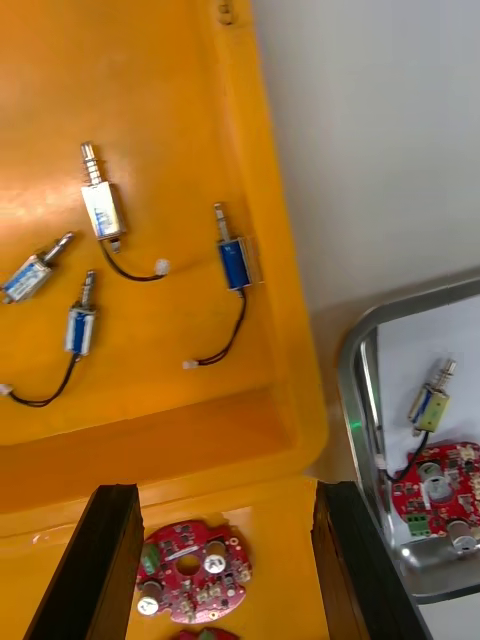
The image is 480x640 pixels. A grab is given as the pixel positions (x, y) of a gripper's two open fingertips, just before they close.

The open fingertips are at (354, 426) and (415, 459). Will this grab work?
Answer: No

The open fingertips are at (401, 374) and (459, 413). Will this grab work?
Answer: Yes

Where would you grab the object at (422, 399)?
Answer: [[412, 381], [451, 402]]

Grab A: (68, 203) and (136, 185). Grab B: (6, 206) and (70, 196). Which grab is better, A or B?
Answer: A

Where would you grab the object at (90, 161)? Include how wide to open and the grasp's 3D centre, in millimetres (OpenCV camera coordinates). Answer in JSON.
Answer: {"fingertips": [[71, 199], [134, 185]], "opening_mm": 37, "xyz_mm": [-74, -68, 225]}

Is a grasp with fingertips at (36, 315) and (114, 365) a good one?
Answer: Yes

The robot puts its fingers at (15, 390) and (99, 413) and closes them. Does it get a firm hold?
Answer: No

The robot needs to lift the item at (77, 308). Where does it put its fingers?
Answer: [[48, 335], [102, 360]]

